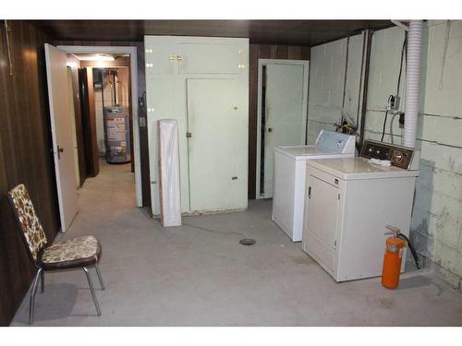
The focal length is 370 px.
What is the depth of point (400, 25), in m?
3.164
